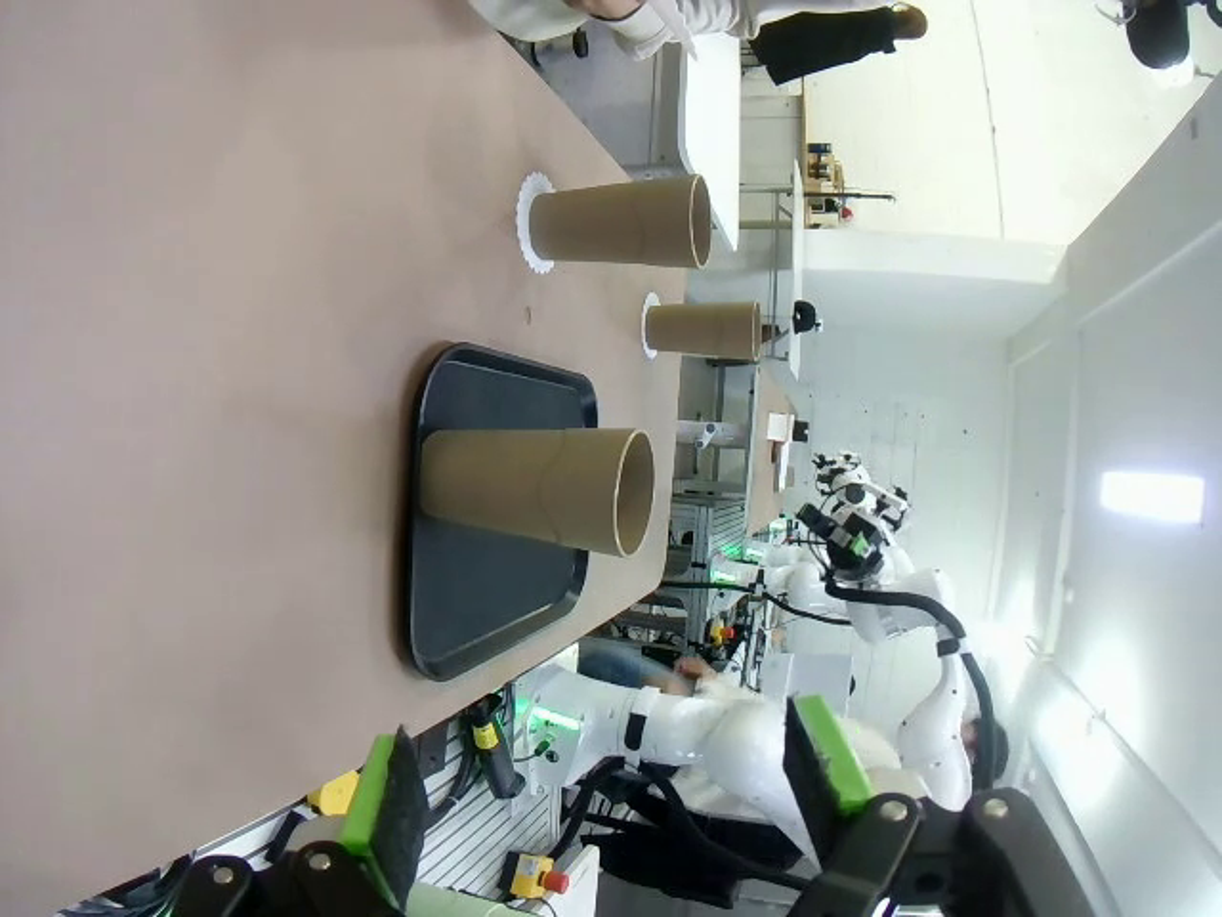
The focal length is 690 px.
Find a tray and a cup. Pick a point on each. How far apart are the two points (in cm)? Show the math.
Tray: at (478, 587), depth ≈ 58.6 cm
Cup: at (575, 488), depth ≈ 42.8 cm
Offset across the image ≈ 13.0 cm
Depth offset = 58.6 − 42.8 = 15.8 cm
Straight-line distance = √(offset across the image² + depth offset²) = √(13.0² + 15.8²) = 20.5 cm
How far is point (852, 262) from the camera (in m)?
3.664
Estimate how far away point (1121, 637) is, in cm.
258.1
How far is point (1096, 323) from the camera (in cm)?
309.9
